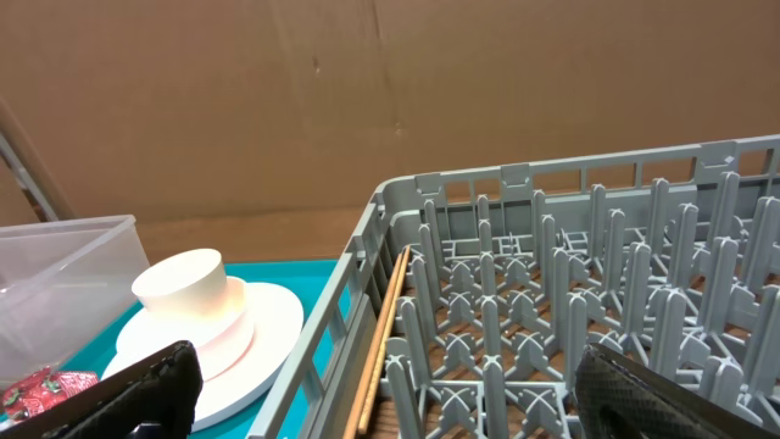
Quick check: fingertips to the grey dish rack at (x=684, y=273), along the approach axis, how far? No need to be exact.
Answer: 0.21m.
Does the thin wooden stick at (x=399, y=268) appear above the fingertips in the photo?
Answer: Yes.
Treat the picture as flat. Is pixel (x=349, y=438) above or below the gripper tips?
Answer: Below.
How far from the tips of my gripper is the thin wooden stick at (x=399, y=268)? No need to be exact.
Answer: 0.34m.
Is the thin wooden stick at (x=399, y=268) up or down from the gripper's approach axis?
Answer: Down.
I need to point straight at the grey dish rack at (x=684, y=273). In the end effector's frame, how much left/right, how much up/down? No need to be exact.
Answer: Right by 0.25m and down by 0.11m.
